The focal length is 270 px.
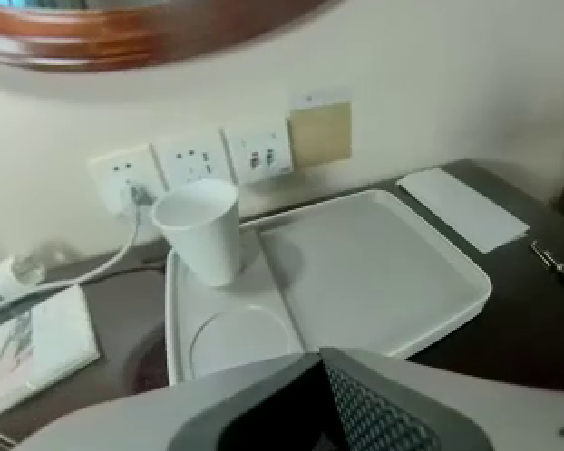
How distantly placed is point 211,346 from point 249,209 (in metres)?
0.242

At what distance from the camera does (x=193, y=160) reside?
1.212ft

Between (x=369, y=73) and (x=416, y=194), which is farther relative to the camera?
(x=416, y=194)

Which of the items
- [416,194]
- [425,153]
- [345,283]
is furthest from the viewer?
[425,153]

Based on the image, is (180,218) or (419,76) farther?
(419,76)

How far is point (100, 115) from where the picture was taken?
1.011 feet

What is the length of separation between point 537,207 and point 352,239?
0.348 m

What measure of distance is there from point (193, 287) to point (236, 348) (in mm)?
94

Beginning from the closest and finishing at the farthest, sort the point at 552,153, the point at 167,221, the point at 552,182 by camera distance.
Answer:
the point at 167,221
the point at 552,153
the point at 552,182

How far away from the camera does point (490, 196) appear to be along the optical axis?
393mm

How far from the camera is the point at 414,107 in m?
0.420

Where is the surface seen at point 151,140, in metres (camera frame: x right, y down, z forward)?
(-0.176, -0.111, 0.345)

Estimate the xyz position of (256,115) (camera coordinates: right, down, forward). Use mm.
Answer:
(-38, -153, 365)

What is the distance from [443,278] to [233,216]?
23.5 centimetres

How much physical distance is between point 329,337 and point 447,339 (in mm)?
117

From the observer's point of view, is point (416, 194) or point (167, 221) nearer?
point (167, 221)

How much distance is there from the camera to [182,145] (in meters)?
0.355

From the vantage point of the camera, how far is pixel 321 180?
45.0 cm

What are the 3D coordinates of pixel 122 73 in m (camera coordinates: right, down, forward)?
(-0.200, -0.182, 0.290)

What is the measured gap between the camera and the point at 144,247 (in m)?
0.405

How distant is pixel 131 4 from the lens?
0.779 ft

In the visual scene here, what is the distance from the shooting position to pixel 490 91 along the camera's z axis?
1.436ft
